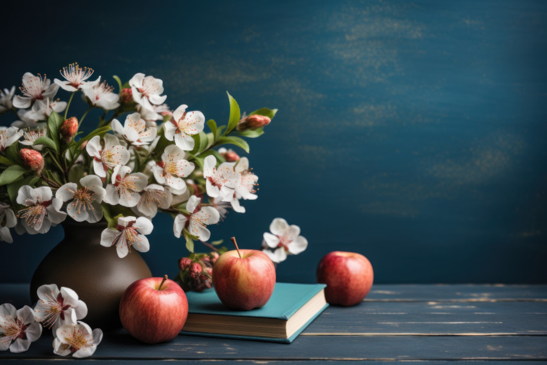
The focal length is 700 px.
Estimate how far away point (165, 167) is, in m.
0.78
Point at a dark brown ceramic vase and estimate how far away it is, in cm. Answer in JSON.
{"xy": [91, 271], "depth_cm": 79.4}
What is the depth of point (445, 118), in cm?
109.2
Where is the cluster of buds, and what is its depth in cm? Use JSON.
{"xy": [196, 272], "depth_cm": 88.6}
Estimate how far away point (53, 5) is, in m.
1.07
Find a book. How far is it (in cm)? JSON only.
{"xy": [259, 320], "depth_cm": 79.5}
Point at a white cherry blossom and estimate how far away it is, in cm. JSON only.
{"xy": [58, 306], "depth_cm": 74.2}
